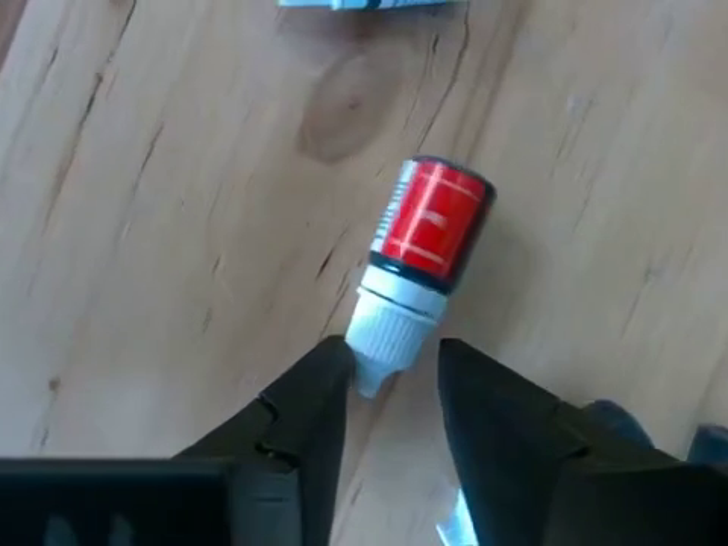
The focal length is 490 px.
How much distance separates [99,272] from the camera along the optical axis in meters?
0.088

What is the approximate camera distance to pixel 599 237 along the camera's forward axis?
0.102m

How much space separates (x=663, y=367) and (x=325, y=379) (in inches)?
3.04

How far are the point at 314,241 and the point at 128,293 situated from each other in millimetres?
36

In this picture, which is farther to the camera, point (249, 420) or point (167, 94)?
point (167, 94)

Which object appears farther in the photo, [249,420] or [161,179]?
[161,179]

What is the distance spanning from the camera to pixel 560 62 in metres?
0.097

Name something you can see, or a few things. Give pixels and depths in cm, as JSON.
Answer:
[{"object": "red-labelled bottle", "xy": [426, 241], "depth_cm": 8.1}]

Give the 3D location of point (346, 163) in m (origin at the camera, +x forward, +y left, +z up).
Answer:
(0.093, 0.003, 0.021)

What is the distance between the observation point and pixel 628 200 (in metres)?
0.102

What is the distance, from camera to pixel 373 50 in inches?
3.59

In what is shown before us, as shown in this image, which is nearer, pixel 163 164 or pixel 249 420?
pixel 249 420

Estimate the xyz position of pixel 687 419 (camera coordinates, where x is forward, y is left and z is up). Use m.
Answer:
(0.111, -0.073, -0.033)

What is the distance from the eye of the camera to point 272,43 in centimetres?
8.8

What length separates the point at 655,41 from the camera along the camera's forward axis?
0.327ft

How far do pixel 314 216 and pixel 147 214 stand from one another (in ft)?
0.099

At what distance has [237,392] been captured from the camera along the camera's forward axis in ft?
0.310

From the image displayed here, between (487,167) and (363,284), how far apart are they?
3.5 centimetres
